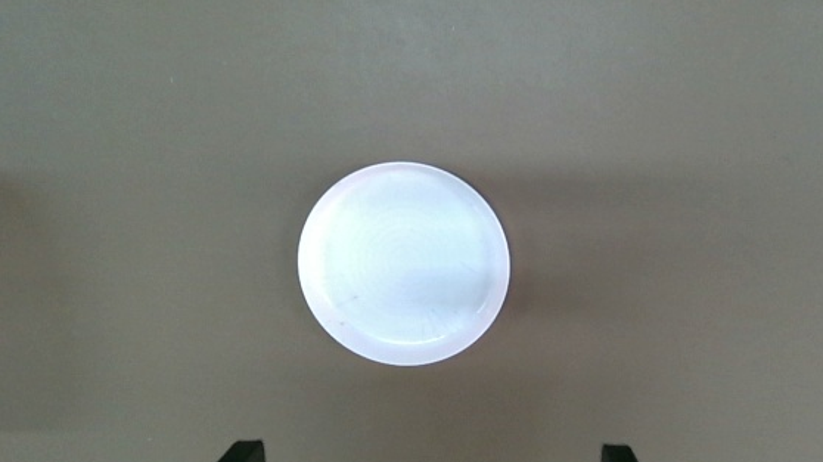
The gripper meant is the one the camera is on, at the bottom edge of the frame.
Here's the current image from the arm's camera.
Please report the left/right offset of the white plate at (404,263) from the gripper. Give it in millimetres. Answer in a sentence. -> The TCP must translate sideways to align with the white plate at (404,263), by 50 millimetres left.
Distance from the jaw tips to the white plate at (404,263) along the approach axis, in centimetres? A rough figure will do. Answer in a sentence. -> Counting only the direction the gripper points, the white plate at (404,263) is ahead of the jaw tips by 36 centimetres.
